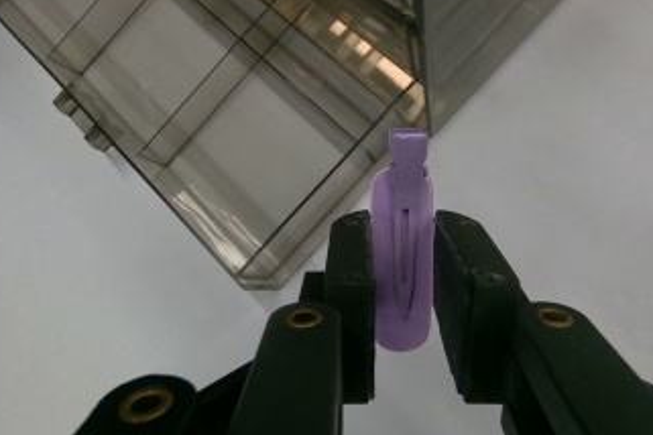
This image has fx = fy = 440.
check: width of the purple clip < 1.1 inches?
Yes.
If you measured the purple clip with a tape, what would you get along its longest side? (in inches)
1.8
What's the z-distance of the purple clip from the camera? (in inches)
3.4
